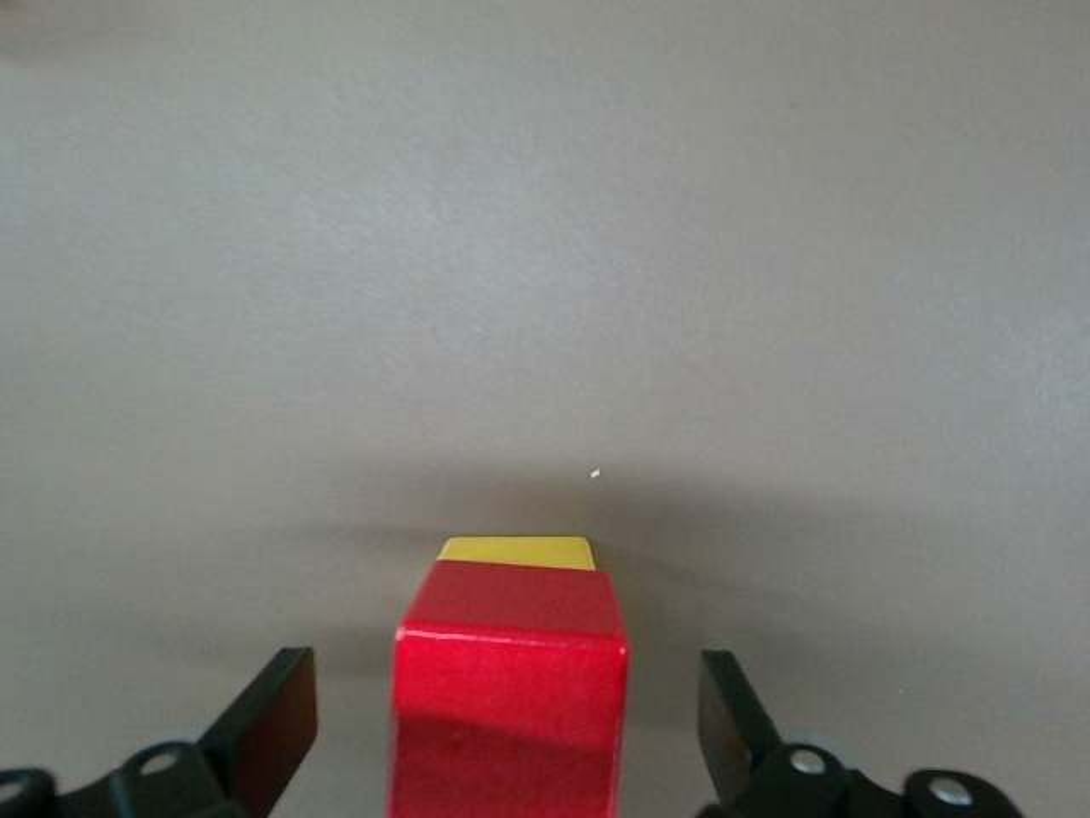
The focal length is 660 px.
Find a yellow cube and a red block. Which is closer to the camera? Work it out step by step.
Yellow cube: pixel (515, 553), depth: about 21.4 cm
Red block: pixel (513, 691), depth: about 14.4 cm
Depths: 14.4 < 21.4
Answer: red block
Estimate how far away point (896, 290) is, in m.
0.230
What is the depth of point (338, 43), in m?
0.222
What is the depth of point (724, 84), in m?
0.224
